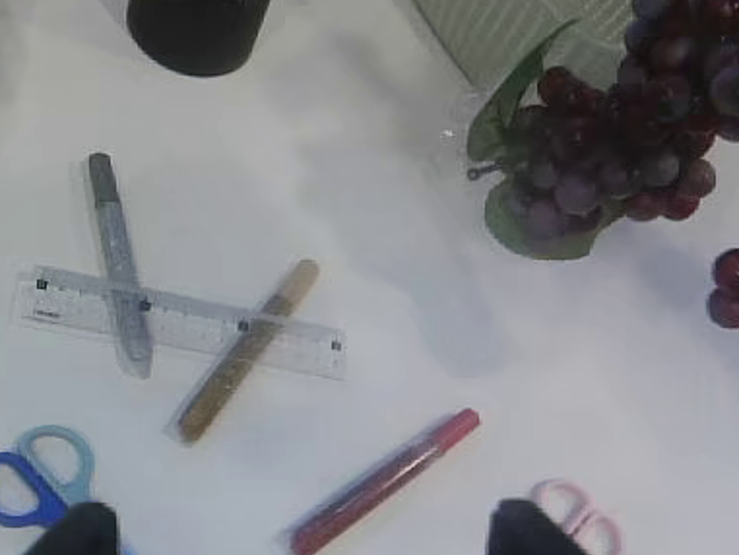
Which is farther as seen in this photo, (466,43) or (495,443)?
(466,43)

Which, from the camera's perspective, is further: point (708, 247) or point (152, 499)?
point (708, 247)

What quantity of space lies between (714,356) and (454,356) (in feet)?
0.59

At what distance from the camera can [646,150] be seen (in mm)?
423

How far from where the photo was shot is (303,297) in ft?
1.68

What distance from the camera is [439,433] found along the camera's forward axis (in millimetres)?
491

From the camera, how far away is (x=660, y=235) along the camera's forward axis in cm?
65.2

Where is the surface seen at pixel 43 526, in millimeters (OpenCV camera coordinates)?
(-140, 107, 399)

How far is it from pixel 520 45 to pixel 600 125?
19.3 cm

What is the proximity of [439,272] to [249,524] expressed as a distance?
7.78 inches

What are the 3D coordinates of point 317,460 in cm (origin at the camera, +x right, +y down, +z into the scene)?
(-2.6, 9.0, 46.6)

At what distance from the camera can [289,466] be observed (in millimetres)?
459

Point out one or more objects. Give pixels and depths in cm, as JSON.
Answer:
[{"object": "red glue pen", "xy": [383, 486], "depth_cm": 46.1}]

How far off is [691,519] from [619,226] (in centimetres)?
19.7

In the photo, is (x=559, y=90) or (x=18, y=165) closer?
(x=559, y=90)

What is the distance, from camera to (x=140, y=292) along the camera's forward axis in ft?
1.53

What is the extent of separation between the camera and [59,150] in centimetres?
50.8

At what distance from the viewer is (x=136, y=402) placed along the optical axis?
0.45m
